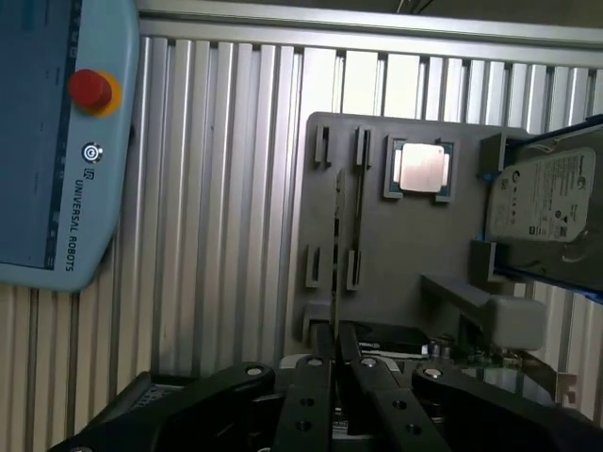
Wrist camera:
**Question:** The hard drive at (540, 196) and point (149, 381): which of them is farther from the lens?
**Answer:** Point (149, 381).

